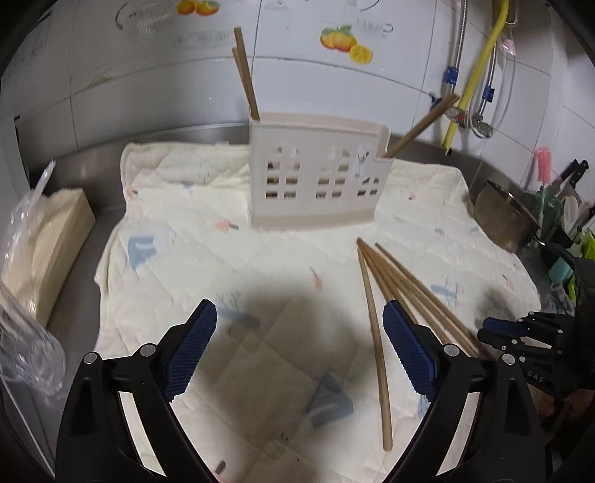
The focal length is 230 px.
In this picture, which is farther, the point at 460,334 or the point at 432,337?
the point at 460,334

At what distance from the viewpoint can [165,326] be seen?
17.7 cm

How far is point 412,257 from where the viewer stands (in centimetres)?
29.3

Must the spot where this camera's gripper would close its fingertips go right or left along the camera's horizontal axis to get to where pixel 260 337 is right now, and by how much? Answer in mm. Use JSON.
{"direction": "left", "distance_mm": 35}

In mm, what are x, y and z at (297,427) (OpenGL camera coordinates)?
(-2, -143, -131)

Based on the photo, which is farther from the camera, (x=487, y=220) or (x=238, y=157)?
(x=487, y=220)

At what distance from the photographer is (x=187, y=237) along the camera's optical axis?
265mm

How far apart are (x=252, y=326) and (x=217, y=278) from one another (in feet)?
0.219

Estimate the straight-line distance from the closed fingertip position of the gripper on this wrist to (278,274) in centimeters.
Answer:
11.9

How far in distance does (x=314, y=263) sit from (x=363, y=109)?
296 millimetres

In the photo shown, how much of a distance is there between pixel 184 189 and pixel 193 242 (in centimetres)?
10.5

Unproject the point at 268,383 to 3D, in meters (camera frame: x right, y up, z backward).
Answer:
(-0.025, -0.116, -0.158)

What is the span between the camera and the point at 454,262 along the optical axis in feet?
0.972

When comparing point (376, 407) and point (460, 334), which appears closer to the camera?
point (376, 407)

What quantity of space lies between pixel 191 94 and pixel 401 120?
38.9 centimetres

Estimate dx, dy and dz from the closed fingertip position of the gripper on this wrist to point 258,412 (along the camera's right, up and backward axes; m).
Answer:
(-0.031, -0.098, -0.007)

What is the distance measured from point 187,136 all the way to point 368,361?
0.361 m

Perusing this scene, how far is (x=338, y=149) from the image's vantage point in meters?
0.240

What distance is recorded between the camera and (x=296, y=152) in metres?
0.233

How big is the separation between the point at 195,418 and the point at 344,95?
46.6 centimetres

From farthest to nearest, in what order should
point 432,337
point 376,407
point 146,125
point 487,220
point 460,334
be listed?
1. point 487,220
2. point 146,125
3. point 460,334
4. point 376,407
5. point 432,337

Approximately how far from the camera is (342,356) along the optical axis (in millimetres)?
184

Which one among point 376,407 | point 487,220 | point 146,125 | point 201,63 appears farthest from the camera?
point 487,220

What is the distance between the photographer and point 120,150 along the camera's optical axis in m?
0.254

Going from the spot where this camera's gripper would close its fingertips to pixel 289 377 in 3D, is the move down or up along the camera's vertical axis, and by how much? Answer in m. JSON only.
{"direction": "down", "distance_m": 0.078}

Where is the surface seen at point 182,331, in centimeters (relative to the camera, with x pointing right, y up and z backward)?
(-4.7, -3.6, -7.8)

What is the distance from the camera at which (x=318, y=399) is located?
0.498 ft
